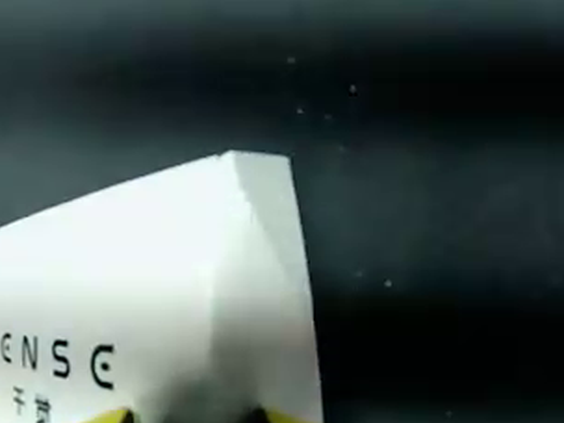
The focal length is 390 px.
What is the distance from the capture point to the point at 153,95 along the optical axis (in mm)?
176

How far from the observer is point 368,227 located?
13.8cm

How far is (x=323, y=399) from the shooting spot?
14.7 centimetres

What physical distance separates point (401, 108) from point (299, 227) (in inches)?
2.27

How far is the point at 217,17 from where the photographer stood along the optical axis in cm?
15.8

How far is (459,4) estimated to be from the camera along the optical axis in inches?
4.59

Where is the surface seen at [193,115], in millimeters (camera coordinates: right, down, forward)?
(-37, -43, 167)

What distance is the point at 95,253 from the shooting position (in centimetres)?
11.9

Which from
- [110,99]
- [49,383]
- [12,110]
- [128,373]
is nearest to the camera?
[128,373]

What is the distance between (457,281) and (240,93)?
110 mm

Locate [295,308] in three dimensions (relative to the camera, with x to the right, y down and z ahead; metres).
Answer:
(0.005, 0.033, 0.132)

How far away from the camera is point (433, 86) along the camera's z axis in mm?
124

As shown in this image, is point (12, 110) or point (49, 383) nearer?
point (49, 383)

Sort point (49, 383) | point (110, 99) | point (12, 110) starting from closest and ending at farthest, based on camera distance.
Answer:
1. point (49, 383)
2. point (110, 99)
3. point (12, 110)

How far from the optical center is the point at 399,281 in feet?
0.44

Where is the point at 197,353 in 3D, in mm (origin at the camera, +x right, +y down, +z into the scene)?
(-21, 37, 94)

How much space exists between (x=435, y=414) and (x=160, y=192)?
0.417ft

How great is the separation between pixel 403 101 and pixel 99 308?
126mm

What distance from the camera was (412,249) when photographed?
131mm

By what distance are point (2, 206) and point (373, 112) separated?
0.922 ft

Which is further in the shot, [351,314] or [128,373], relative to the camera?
[351,314]

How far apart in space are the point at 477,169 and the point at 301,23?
0.277 feet

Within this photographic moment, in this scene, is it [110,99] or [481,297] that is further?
[110,99]
